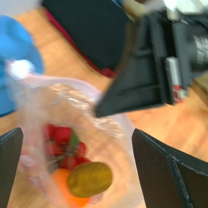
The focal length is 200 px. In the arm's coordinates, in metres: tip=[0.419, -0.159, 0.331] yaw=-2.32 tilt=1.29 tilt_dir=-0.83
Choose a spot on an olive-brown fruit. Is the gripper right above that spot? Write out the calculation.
Olive-brown fruit: at (89, 179)
Spot straight below the gripper: (39, 172)
Offset right in the image ≈ 0.055 m
Offset up in the image ≈ -0.024 m
Image right, in the arm's axes = (cos(yaw), sin(yaw)) = (cos(-2.32), sin(-2.32)) = (-0.681, -0.732)
Image up, in the arm's axes = (-sin(yaw), cos(yaw)) = (0.732, -0.681)
Move = offset right × image right + offset up × image up = 0.055 × (-0.681, -0.732) + (-0.024) × (0.732, -0.681) = (-0.055, -0.024) m
New position = tip + move = (0.419, -0.159) + (-0.055, -0.024) = (0.364, -0.183) m
Length of the move = √((-0.055)² + (-0.024)²) = 0.060 m
Lined up (within 0.02 m)? 0.060 ≥ 0.02, so no
